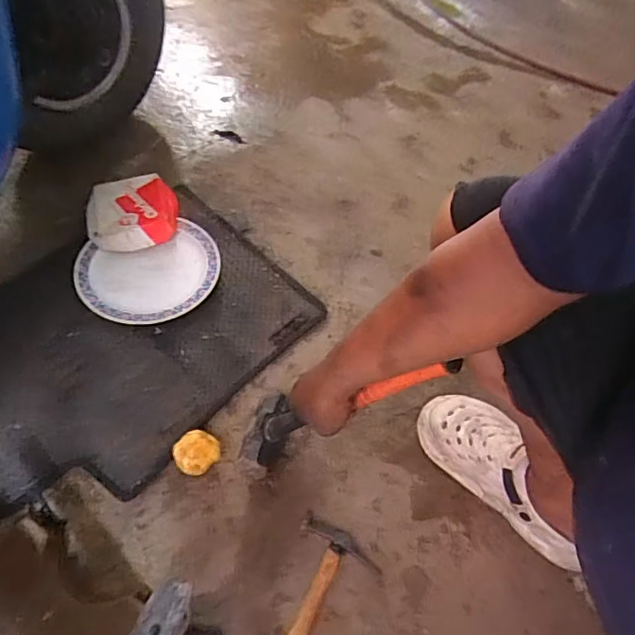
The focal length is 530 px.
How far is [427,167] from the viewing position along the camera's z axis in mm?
1207

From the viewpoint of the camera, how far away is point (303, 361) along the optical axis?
2.947 ft

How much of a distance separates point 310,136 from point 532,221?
93.8 cm

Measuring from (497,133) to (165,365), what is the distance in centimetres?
95.3

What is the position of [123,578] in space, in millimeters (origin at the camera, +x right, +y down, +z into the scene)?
(-258, 347, 707)

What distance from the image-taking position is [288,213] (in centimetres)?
108.1

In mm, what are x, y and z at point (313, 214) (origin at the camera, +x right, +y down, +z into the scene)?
(-9, -208, 1080)

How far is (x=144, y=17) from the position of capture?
1082mm

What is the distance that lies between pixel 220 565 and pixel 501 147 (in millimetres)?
1061

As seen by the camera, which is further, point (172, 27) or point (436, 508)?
point (172, 27)

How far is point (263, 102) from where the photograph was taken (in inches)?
48.95

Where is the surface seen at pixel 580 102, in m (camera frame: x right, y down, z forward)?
(0.664, -0.542, 1.344)

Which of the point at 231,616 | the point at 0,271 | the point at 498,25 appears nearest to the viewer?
the point at 231,616

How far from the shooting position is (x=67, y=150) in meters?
1.064

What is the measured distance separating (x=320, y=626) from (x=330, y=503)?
155 millimetres

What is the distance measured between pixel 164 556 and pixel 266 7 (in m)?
1.433

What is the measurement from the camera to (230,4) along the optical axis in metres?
1.487

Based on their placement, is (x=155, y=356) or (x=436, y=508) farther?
(x=155, y=356)

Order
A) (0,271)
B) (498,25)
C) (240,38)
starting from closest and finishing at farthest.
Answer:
(0,271)
(240,38)
(498,25)

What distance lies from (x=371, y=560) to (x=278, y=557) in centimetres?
12.9

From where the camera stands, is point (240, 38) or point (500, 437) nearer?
point (500, 437)

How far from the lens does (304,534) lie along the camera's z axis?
740 mm

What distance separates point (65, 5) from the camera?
0.924m
